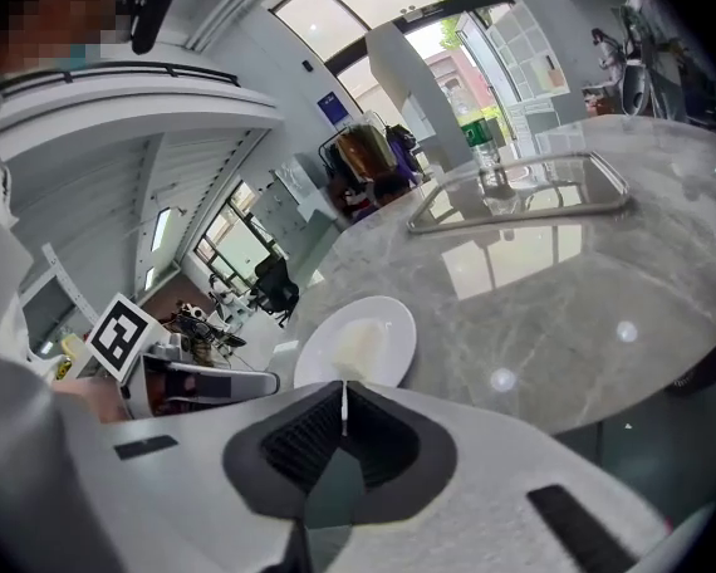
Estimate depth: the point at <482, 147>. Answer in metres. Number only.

0.35

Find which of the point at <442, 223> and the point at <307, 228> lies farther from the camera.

point at <307, 228>

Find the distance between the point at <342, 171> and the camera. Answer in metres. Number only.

2.48

